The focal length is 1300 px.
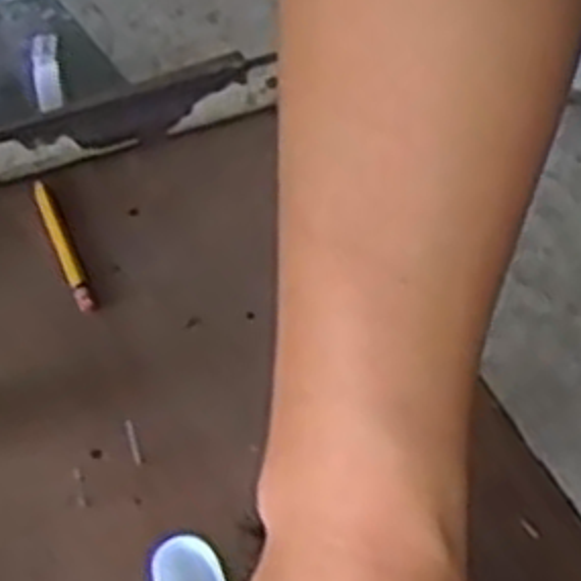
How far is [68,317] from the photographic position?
64.5cm

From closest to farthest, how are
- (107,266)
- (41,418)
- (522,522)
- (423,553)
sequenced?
(423,553), (522,522), (41,418), (107,266)

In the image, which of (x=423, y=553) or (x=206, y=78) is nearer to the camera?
(x=423, y=553)

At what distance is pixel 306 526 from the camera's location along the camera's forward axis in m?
0.355

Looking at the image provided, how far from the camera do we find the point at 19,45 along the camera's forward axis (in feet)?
2.690

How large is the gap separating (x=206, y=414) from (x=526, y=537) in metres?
0.157

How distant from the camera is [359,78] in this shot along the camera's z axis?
35.5 centimetres

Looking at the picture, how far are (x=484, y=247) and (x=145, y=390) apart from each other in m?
0.276

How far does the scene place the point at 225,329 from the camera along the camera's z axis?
0.628 m

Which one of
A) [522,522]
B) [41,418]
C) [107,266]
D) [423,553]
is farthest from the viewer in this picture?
[107,266]

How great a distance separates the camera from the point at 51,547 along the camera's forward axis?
551 millimetres

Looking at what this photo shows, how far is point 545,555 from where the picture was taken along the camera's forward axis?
523mm

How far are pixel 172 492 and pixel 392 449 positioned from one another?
0.788ft

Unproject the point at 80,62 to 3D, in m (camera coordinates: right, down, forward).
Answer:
(-0.128, -0.139, 0.818)

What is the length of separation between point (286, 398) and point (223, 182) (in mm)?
343

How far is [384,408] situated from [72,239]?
0.367 metres

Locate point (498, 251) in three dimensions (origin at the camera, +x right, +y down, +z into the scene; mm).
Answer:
(59, -11, 366)

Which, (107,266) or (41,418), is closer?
(41,418)

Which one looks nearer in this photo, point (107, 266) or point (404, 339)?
point (404, 339)

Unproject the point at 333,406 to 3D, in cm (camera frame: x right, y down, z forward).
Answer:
(1.2, 3.2, 35.5)

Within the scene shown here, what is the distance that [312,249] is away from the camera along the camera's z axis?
364 millimetres

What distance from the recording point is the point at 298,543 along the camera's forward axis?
0.356m
